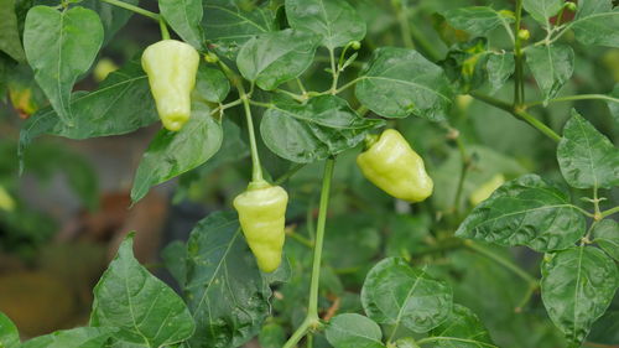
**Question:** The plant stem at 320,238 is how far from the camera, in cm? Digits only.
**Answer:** 65.0

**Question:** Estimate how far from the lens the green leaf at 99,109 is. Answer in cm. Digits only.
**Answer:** 62.5

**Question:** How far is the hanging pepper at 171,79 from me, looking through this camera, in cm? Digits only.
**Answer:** 57.6

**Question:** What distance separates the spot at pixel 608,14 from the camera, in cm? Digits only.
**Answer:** 64.6

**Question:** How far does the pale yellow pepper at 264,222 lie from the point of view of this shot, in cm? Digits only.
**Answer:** 59.9

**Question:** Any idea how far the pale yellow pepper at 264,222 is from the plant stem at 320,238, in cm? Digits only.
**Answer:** 5.9

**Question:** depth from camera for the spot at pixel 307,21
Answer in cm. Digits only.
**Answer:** 64.1

